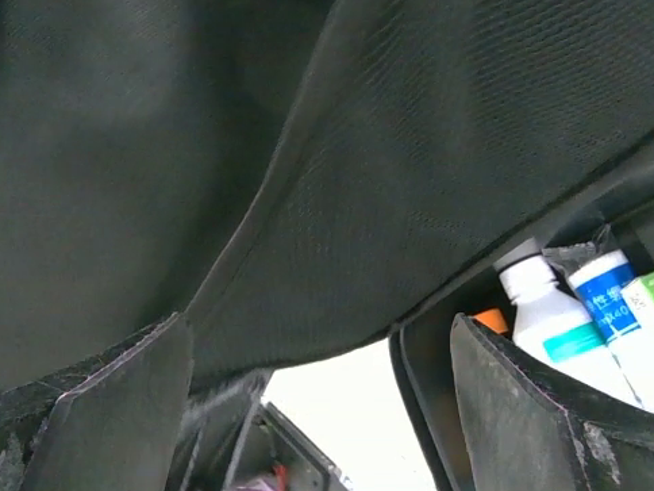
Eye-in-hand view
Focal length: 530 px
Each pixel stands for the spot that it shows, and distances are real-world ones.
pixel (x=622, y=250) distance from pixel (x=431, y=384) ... 0.131m
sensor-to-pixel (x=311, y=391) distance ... 0.542m
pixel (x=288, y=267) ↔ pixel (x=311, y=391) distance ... 0.376m
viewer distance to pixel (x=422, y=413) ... 0.311m
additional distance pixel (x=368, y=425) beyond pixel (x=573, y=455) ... 0.408m
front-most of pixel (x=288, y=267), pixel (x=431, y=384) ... pixel (x=288, y=267)
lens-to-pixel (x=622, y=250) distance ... 0.279m
